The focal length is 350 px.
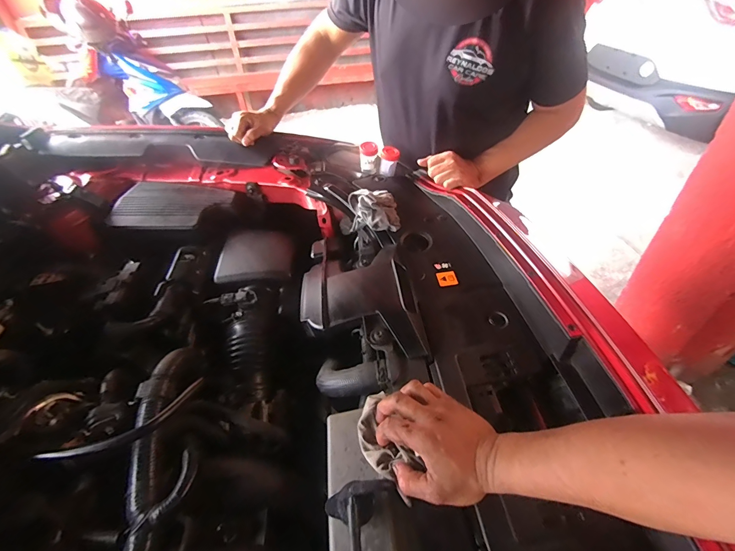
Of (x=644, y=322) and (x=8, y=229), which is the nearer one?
(x=8, y=229)

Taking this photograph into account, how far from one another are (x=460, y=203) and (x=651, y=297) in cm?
103.4

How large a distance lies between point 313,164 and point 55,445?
2.231ft

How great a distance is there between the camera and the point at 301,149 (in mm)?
886

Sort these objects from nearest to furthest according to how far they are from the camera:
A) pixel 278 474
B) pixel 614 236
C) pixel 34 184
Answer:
pixel 278 474 → pixel 34 184 → pixel 614 236

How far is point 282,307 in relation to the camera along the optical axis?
68.6cm

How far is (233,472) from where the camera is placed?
1.507 ft

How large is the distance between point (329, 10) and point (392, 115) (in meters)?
0.274

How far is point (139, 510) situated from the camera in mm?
420

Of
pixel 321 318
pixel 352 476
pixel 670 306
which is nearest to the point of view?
pixel 352 476

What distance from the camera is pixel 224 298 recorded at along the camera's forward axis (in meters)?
0.655

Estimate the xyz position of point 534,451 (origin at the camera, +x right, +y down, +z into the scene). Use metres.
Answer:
(0.156, 0.165, 0.327)

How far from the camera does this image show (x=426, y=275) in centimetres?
61.8

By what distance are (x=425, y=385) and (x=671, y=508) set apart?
9.80 inches

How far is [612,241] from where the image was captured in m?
1.927

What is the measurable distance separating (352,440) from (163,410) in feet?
0.839

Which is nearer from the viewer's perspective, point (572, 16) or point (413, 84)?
point (572, 16)

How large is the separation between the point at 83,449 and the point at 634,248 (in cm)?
239.1

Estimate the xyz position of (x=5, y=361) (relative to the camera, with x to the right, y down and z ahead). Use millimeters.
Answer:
(-512, 121, 527)

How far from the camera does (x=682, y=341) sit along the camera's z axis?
119.7 centimetres

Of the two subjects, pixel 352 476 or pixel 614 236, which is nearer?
pixel 352 476

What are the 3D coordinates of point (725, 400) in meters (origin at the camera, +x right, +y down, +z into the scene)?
(1.420, 0.495, 1.342)

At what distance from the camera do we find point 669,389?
40.4 centimetres
